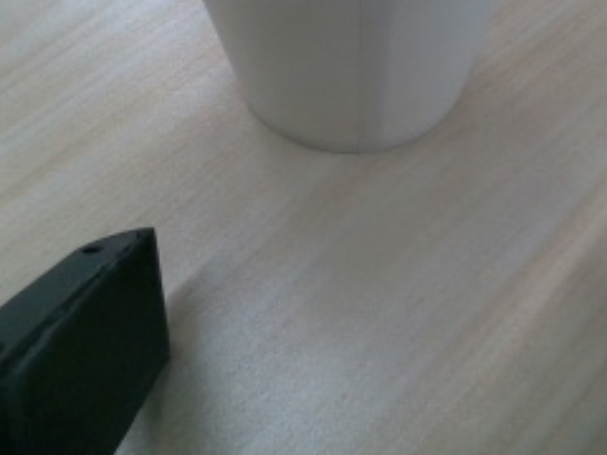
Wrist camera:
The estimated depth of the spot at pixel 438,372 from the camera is 9 centimetres.
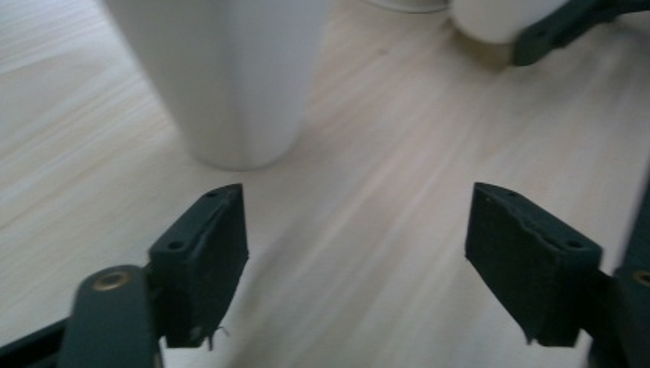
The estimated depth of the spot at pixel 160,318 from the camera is 7 centimetres.
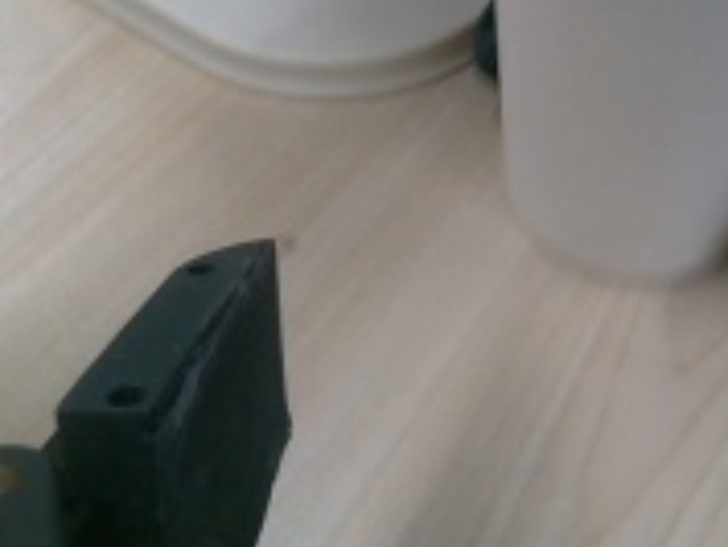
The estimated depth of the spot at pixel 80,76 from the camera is 22 centimetres.
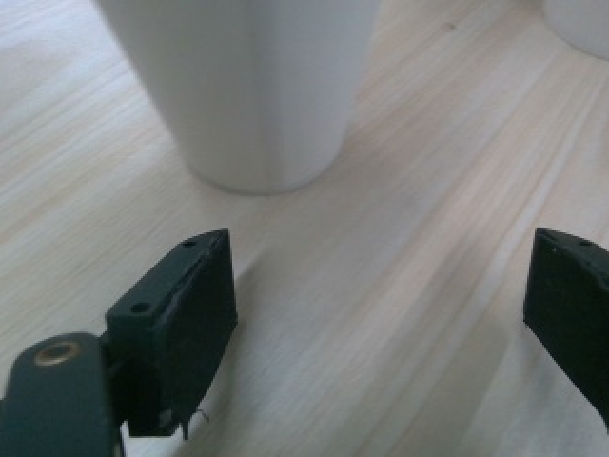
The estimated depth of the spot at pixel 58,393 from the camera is 6 centimetres.
